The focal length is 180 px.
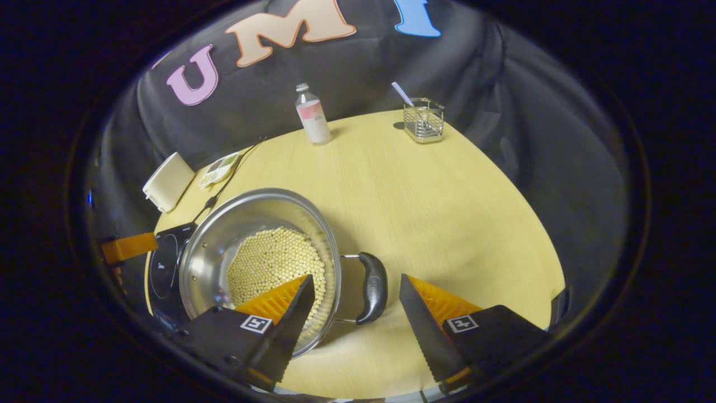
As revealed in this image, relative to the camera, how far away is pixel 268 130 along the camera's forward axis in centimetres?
52.9

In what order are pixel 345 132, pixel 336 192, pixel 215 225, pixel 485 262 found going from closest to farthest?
pixel 485 262
pixel 215 225
pixel 336 192
pixel 345 132

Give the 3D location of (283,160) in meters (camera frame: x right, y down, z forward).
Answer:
(-0.196, -0.135, 0.428)

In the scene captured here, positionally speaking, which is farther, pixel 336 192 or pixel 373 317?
pixel 336 192

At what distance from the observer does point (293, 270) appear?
22.1cm

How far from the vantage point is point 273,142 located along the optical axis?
0.526 meters

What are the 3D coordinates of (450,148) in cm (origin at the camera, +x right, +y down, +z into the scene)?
(20.8, -14.9, 35.1)

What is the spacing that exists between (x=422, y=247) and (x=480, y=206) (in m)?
0.127

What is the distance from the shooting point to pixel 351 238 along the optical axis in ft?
0.806

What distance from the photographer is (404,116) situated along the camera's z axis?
0.394m

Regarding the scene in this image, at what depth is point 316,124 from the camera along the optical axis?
1.294 ft

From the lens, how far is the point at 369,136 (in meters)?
0.432

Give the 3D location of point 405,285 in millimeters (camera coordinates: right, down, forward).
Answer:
(38, 74, 131)

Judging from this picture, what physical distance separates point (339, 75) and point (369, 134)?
0.249m

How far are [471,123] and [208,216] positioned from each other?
0.904 metres

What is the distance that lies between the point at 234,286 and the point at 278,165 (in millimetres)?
332

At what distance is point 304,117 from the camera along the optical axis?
1.220 feet

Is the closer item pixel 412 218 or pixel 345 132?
pixel 412 218

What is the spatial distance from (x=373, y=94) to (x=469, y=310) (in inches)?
24.77

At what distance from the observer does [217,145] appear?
0.514 metres

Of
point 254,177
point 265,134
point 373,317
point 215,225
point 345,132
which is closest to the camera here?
point 373,317

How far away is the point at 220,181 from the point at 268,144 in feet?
0.713

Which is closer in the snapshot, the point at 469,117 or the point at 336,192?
the point at 336,192
